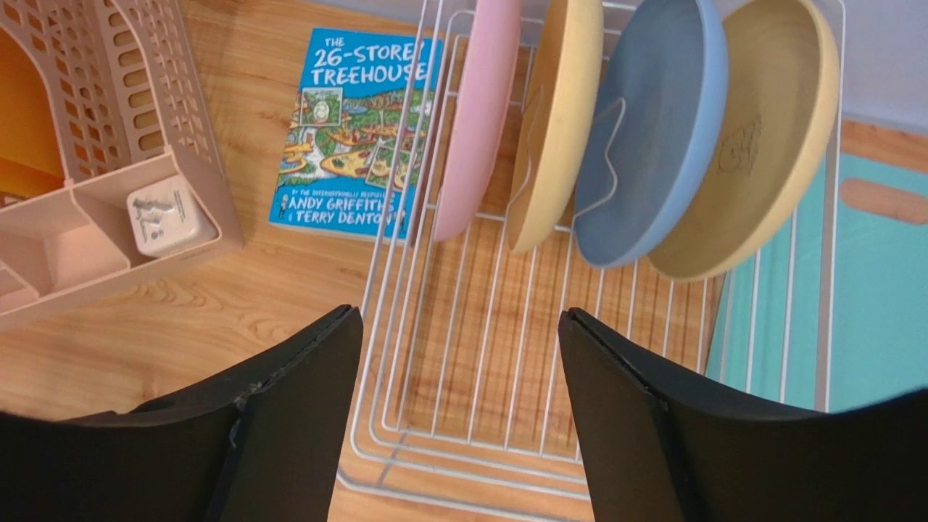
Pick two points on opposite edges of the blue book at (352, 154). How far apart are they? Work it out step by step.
True span ≈ 19.7 cm
Endpoints: (340, 235), (371, 33)
Span in the image = sqrt((371 - 340)^2 + (235 - 33)^2) = 204 px
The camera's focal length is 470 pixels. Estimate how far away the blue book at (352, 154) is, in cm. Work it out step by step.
Depth = focal length * true span / span in the image = 470 * 19.7 / 204 = 45.4 cm
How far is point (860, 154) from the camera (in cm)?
43.8
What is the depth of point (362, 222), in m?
0.41
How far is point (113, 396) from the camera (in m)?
0.42
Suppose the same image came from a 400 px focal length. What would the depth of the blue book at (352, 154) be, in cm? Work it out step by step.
Depth = focal length * true span / span in the image = 400 * 19.7 / 204 = 38.6 cm
